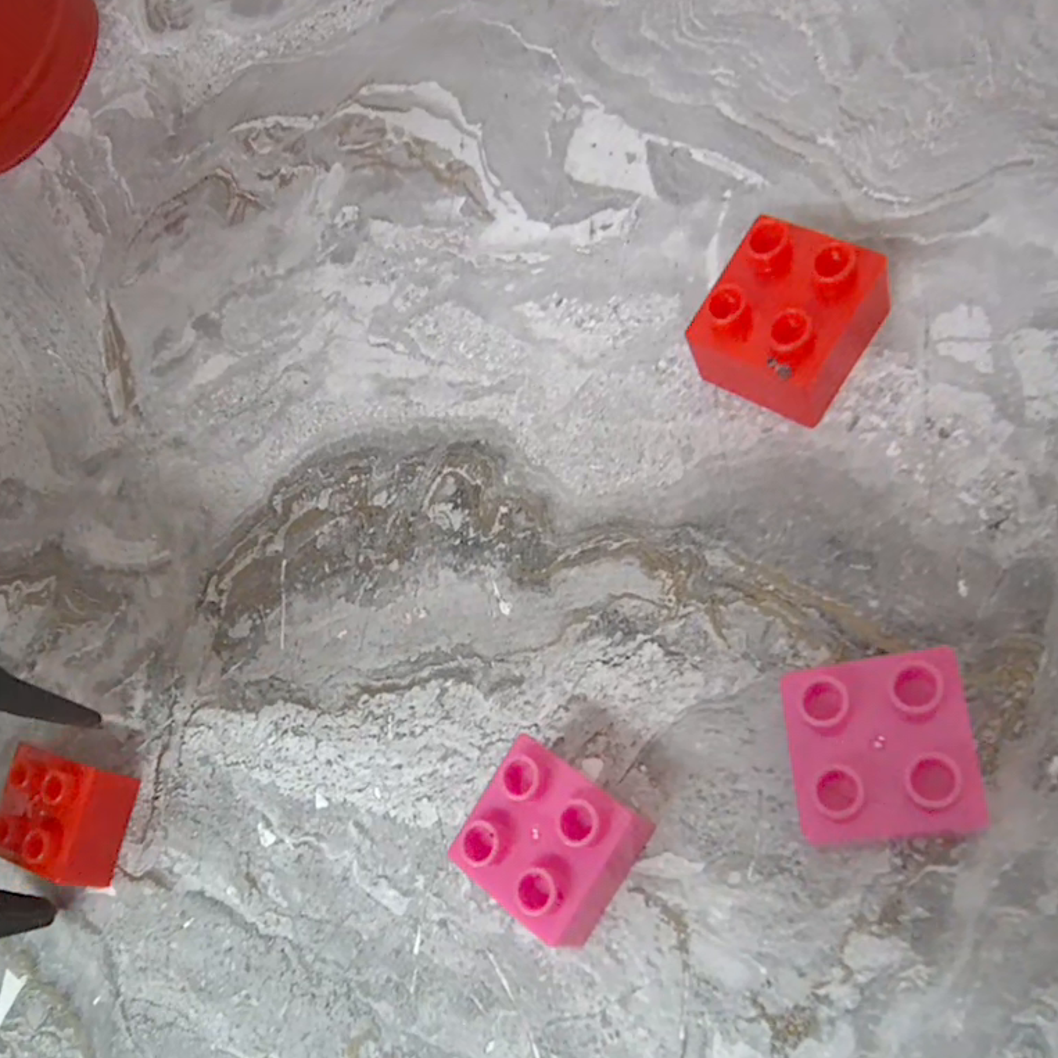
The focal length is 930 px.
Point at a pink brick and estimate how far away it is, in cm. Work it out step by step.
Pixel: (551, 836)
Endpoints: (479, 798), (614, 895)
Apparent span = sqrt((614 - 479)**2 + (895 - 798)**2) = 166 px
Actual span ~ 3.6 cm
Depth = focal length * actual span / apparent span = 930 * 3.6 / 166 = 20.2 cm
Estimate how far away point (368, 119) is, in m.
0.316
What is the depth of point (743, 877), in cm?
20.2
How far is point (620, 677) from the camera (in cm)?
22.6
